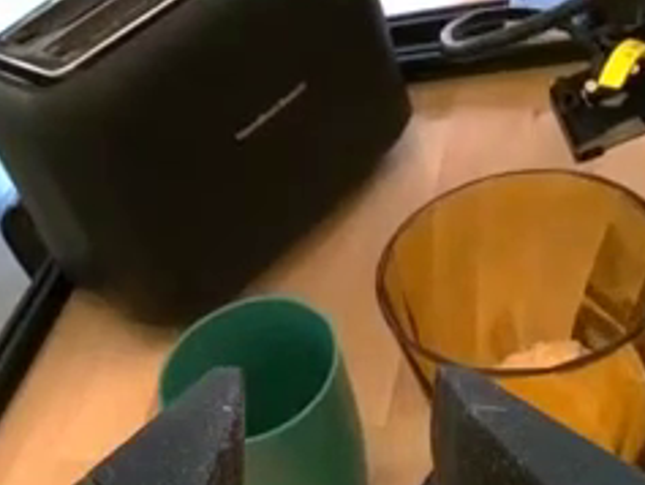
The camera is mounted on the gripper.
Report the depth value at pixel x=102, y=178. (in metres) Number only.
0.460
what depth is pixel x=126, y=410 at
(in metres) Number only.
0.503
Tell me the distance from the camera to pixel x=63, y=265. (in metres) Number only.
0.566
Report the depth value at pixel x=265, y=268. (in metres) Number only.
0.548
What's the straight distance from pixel x=102, y=178 over to pixel x=63, y=265? (in metres) Number only.
0.128
Could you estimate how far pixel x=153, y=254 is from the camera? (in metres) Number only.
0.494
How far from the camera would you say pixel x=616, y=461 is? (in metres) Number only.
0.081
In this picture, how far from the camera is pixel x=175, y=134? (in metres) Number only.
0.470
